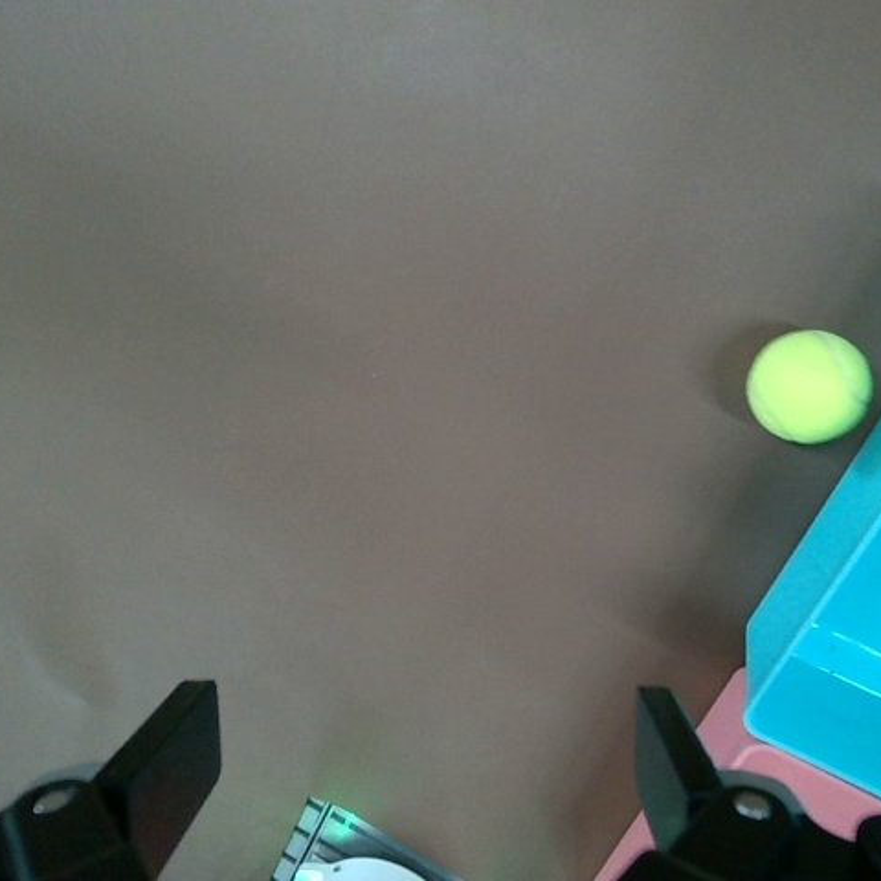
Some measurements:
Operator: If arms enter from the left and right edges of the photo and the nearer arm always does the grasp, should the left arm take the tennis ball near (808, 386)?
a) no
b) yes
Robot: a
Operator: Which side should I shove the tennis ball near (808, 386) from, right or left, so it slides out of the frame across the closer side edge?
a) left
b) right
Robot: a
